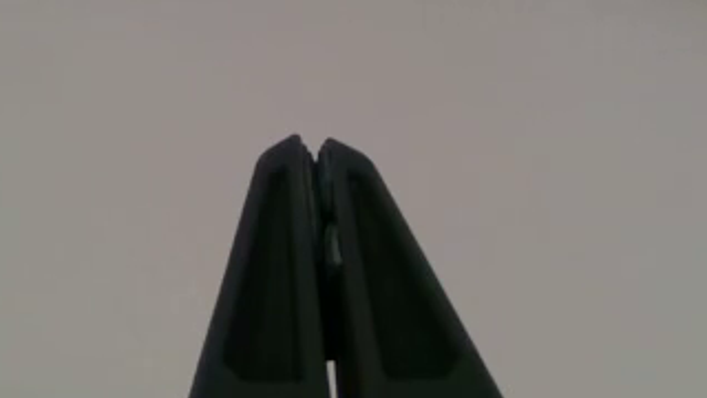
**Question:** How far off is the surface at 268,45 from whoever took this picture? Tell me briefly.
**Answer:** The camera is 22.0 in from the surface at 268,45.

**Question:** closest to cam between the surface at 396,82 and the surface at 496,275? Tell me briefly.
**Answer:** The surface at 496,275 is in front.

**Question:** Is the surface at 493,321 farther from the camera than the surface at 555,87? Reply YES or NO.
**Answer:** NO

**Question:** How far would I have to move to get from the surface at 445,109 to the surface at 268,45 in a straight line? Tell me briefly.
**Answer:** About 5.8 in.

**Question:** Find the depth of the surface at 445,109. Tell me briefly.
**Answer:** That's 20.5 in.

